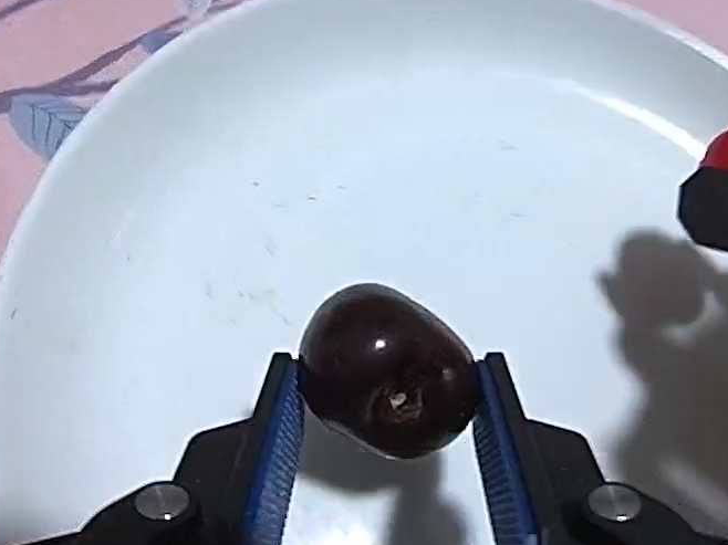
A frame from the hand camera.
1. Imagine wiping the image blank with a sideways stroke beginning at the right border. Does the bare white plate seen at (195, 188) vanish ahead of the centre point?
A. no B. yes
A.
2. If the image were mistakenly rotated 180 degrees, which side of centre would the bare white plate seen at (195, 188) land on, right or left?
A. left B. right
B.
